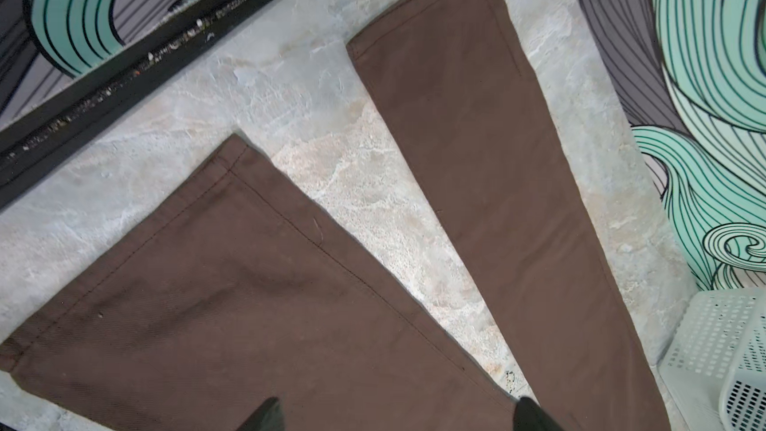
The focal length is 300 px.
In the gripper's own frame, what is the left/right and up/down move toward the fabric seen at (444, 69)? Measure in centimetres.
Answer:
5.7 centimetres to the right; 9.6 centimetres up
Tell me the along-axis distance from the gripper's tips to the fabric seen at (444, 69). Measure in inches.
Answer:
12.4 inches
